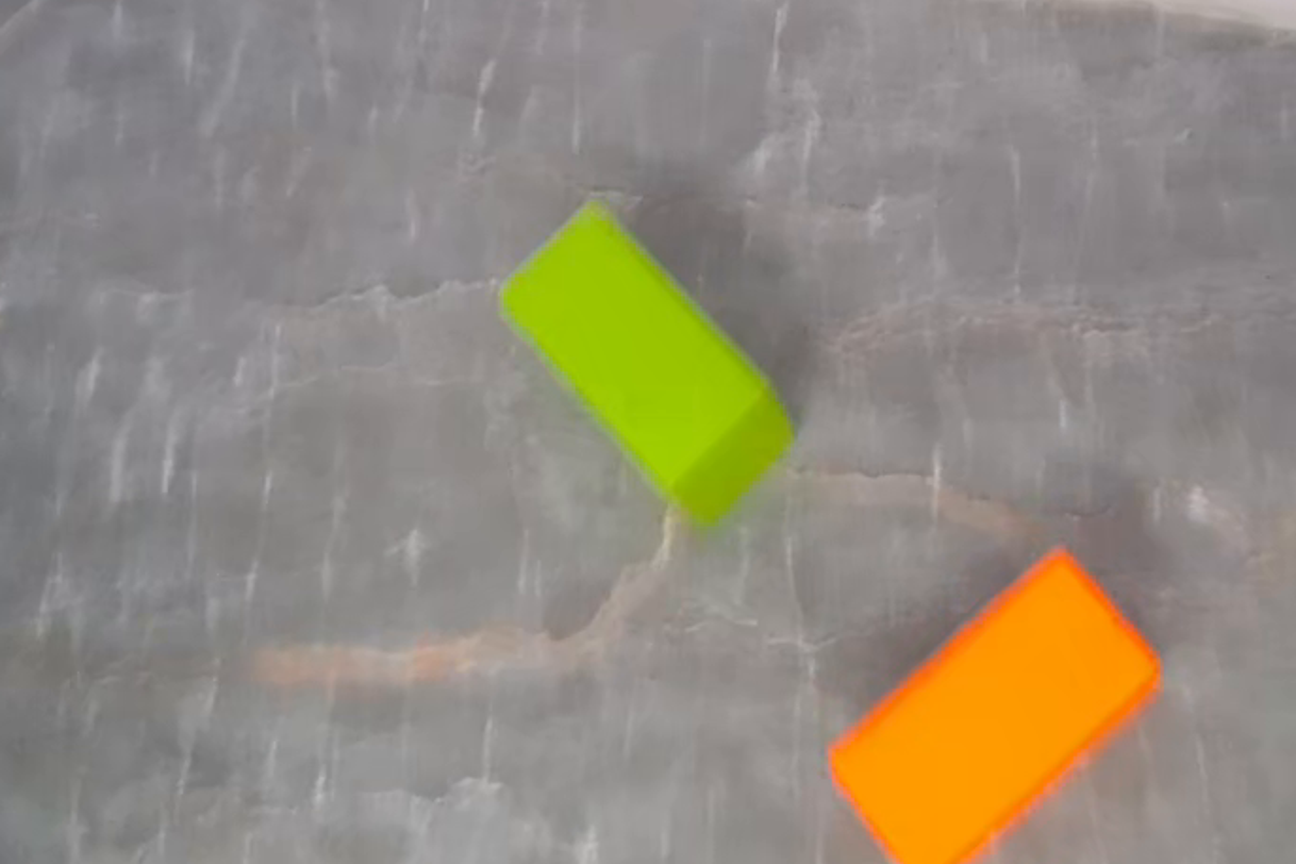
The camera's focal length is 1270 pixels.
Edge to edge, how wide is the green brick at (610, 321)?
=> Maybe 30 mm.
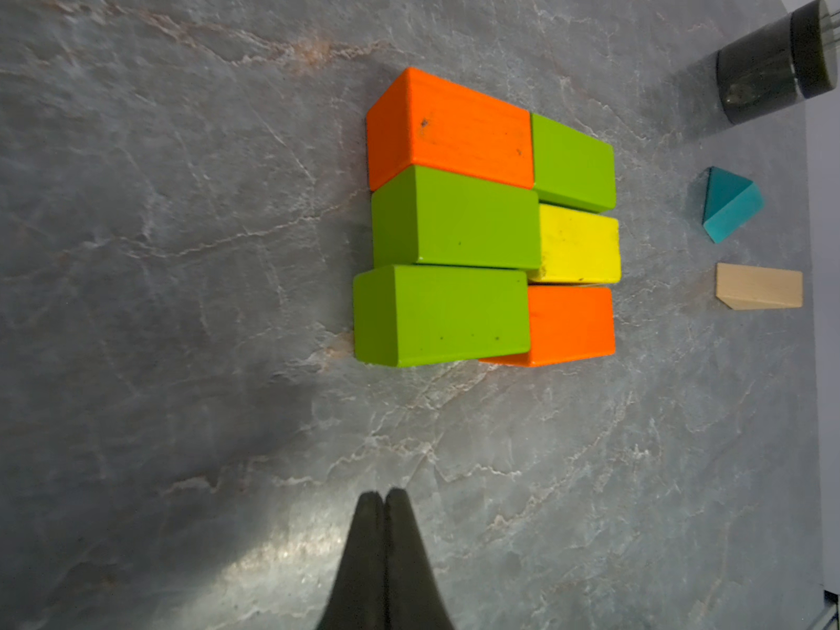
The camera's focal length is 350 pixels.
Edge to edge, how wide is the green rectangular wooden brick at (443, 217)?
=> Maybe 29 mm.
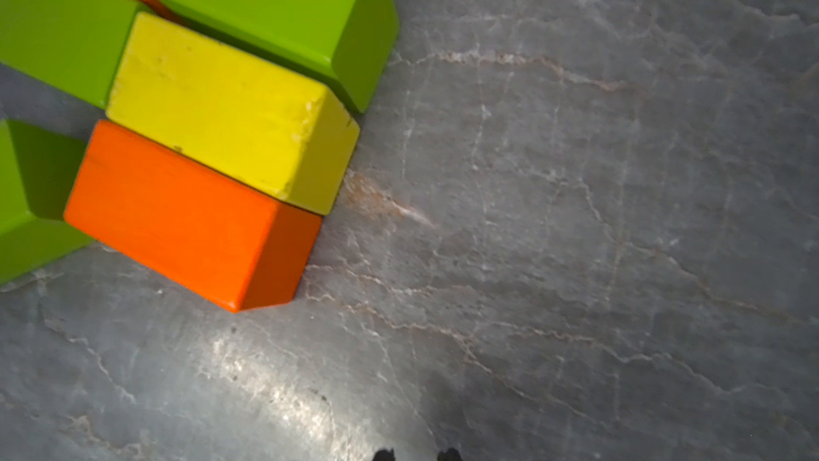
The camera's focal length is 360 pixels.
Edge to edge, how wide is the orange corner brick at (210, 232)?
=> Maybe 29 mm.
